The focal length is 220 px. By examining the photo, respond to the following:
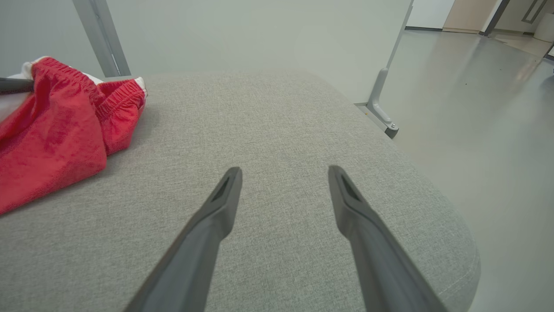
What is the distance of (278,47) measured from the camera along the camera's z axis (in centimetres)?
69.1

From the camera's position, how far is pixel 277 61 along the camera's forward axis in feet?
2.362

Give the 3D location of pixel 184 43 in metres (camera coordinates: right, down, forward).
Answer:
(-0.257, -0.313, 0.595)

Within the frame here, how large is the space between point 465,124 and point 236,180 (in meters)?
1.763

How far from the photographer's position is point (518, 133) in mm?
1296

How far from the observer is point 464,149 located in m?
1.152

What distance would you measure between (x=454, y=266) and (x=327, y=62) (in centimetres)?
74.3

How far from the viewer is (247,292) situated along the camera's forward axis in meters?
0.159

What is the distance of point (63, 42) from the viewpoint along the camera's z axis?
0.497 m

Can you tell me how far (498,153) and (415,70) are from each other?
1066 mm

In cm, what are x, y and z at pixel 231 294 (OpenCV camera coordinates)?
(-3.3, 10.1, 15.7)

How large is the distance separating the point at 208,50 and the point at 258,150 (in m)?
0.505

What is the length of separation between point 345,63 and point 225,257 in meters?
0.830

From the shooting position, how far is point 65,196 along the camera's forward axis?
190 millimetres

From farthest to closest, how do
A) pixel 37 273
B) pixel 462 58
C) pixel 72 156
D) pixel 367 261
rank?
1. pixel 462 58
2. pixel 72 156
3. pixel 37 273
4. pixel 367 261

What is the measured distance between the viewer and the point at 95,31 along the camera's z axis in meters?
0.509

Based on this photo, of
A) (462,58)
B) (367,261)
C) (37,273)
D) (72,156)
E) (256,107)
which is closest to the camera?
(367,261)

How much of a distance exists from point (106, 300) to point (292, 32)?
2.422 feet

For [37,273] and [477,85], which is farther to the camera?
[477,85]

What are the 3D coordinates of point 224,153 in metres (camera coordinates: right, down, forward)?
(-0.060, -0.002, 0.252)

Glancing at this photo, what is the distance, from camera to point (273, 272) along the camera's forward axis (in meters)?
0.170

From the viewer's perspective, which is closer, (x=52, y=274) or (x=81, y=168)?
(x=52, y=274)

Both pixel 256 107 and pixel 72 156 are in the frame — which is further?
pixel 256 107
